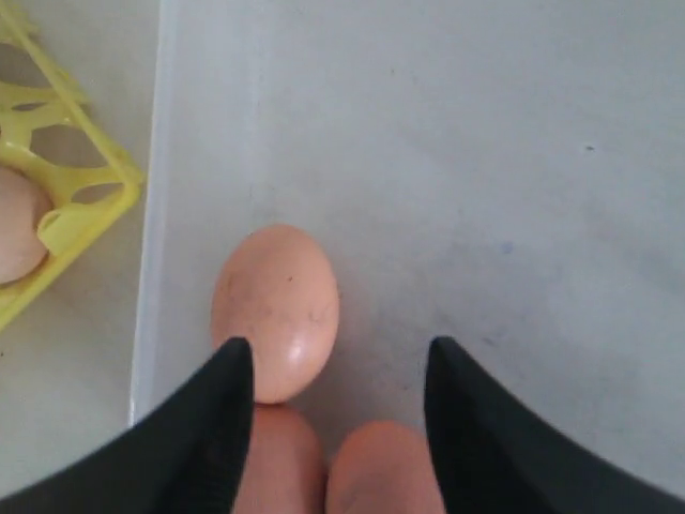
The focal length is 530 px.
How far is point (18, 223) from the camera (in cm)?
19.3
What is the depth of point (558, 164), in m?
0.190
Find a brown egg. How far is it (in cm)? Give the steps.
Pixel: (276, 300)
Edges: (234, 252), (321, 367)
Apparent span = sqrt((321 - 234)^2 + (367 - 252)^2) = 144 px
True span: about 4.7 cm
Distance from the camera = focal length * true span / apparent span = 530 * 4.7 / 144 = 17.3 cm
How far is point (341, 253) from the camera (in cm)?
20.8
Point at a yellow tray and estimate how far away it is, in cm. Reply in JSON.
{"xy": [77, 220], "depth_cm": 19.7}
